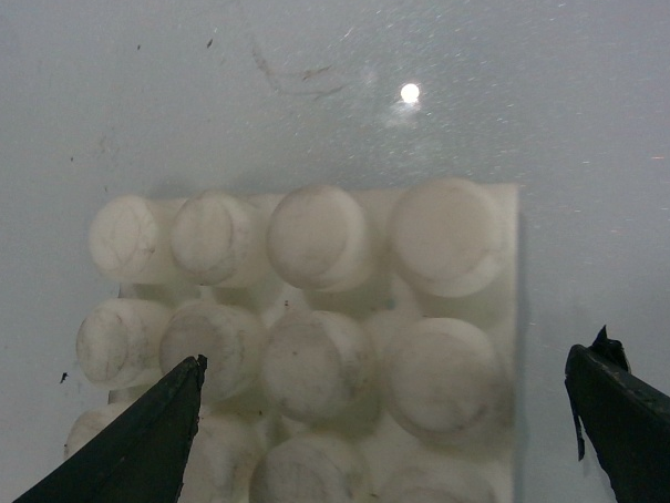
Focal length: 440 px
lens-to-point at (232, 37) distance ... 162 mm
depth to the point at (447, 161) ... 127 mm
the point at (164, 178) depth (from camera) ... 163 mm
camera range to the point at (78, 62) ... 190 mm
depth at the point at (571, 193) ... 115 mm
